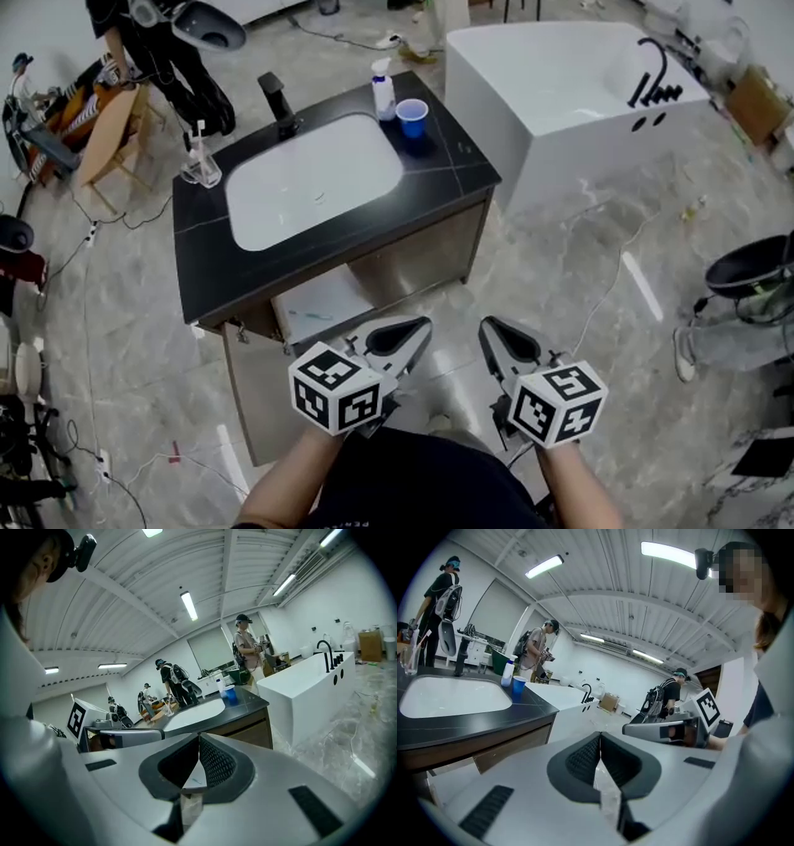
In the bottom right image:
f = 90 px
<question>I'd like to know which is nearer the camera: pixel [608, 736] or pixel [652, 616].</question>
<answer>Pixel [608, 736].</answer>
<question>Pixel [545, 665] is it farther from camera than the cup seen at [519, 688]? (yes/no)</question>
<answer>Yes.</answer>
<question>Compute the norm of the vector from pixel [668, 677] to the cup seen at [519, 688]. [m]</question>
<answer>5.12 m.</answer>
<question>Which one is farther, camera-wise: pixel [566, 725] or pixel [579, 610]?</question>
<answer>Pixel [579, 610].</answer>
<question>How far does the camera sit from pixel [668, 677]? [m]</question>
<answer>3.85 m.</answer>
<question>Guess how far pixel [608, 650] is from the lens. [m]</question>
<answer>4.42 m.</answer>
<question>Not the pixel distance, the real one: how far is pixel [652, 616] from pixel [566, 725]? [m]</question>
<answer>2.84 m.</answer>
